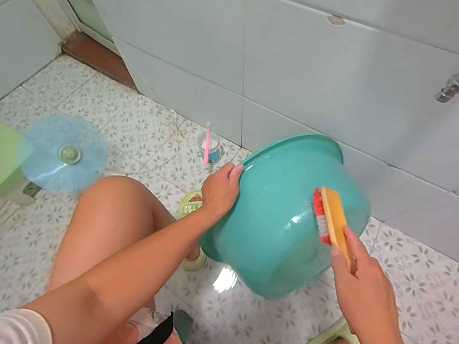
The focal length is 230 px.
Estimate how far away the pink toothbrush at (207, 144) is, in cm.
85.9
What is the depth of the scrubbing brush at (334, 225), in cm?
36.4
